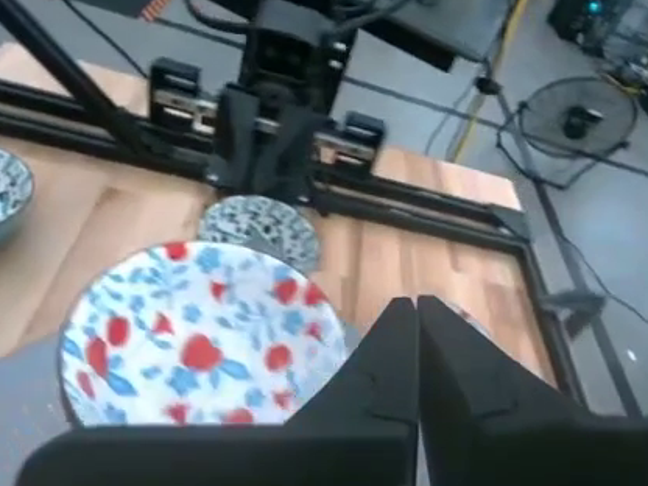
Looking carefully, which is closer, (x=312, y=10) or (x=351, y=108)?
(x=312, y=10)

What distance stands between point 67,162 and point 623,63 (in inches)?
189.48

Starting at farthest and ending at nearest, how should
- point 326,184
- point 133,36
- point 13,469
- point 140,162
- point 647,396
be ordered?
point 133,36 > point 647,396 > point 326,184 > point 140,162 > point 13,469

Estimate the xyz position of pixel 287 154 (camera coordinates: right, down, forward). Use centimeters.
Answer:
(-2.7, -6.6, 38.1)

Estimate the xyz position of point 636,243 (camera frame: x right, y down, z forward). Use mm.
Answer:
(1567, 5, 2395)

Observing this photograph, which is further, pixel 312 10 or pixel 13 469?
pixel 312 10

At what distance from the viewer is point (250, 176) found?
370 millimetres

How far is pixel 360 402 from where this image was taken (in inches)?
2.46

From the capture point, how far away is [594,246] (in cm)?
227.9

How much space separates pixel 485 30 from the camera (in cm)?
86.6

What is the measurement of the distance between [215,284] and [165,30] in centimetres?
257.9

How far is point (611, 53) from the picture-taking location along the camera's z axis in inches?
168.59

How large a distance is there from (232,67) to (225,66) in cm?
3.7

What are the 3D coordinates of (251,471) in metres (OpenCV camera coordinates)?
(-0.005, 0.016, 0.036)

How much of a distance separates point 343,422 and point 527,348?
1.878ft

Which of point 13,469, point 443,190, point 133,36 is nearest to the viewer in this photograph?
point 13,469

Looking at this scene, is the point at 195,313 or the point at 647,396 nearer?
the point at 195,313

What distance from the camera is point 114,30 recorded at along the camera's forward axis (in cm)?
237.6

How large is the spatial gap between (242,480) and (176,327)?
236 mm

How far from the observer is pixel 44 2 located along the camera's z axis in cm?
229.1

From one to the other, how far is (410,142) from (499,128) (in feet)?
2.125

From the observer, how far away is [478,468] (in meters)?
0.062

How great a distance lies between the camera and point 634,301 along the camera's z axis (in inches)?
81.60
